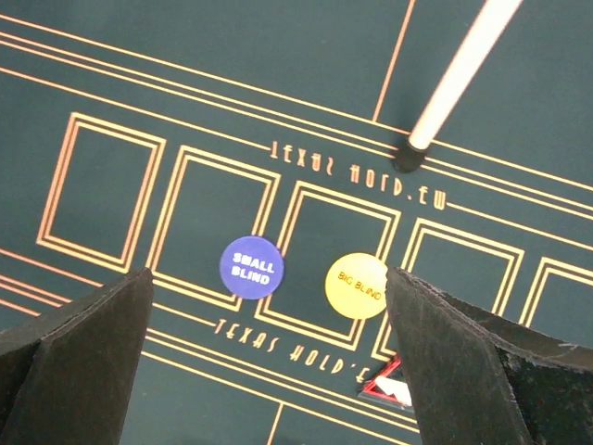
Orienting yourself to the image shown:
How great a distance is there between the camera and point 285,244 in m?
0.300

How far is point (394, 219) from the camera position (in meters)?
0.297

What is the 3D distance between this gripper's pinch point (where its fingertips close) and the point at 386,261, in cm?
16.9

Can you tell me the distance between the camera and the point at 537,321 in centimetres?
29.6

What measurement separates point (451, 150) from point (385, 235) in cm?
7.6

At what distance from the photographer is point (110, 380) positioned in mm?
106

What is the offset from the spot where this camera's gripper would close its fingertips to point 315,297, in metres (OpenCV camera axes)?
(0.025, 0.027, 0.153)

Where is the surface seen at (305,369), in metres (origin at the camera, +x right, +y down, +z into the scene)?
(0.006, 0.110, 0.302)

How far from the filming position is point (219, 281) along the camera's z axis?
0.990 ft

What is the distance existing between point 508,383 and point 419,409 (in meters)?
0.050

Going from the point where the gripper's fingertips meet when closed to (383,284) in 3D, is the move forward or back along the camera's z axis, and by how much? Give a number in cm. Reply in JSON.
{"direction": "forward", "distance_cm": 14.8}

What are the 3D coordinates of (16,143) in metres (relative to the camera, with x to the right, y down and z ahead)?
(-0.222, -0.063, 0.304)

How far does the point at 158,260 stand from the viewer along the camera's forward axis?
0.303 meters

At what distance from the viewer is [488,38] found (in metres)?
0.194

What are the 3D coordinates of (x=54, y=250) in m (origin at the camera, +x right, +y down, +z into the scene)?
(-0.192, 0.022, 0.305)

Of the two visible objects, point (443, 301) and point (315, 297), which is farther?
point (315, 297)

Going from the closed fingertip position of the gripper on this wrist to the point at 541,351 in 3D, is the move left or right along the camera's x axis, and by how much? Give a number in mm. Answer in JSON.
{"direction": "right", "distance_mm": 57}

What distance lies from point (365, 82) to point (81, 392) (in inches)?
10.56

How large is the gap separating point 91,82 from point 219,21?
109 millimetres

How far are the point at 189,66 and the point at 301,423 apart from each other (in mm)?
282

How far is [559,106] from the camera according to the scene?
0.292 metres

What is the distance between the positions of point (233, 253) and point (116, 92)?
15.3 centimetres

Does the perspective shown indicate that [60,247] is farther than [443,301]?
Yes

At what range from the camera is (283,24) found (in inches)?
11.64
